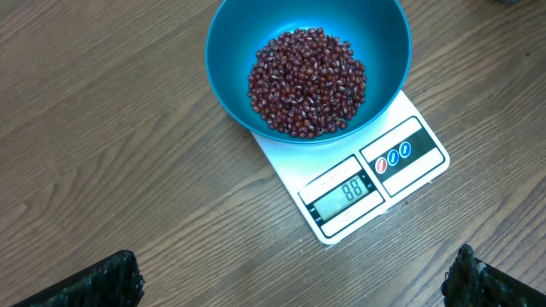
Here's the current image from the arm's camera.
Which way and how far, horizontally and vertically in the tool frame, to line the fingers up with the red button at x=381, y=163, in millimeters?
81 mm to the right, 76 mm down
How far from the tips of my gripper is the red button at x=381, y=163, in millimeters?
240 mm
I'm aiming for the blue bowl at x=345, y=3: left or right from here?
right
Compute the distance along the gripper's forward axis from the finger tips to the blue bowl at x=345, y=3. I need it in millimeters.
265 mm
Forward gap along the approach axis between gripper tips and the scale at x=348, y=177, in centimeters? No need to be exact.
20 cm
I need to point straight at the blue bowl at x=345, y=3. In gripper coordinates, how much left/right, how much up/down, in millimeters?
43 mm to the right, 66 mm up
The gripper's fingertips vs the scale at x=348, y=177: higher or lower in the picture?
lower
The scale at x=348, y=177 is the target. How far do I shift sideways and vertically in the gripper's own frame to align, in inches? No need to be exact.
2 in to the right, 3 in down
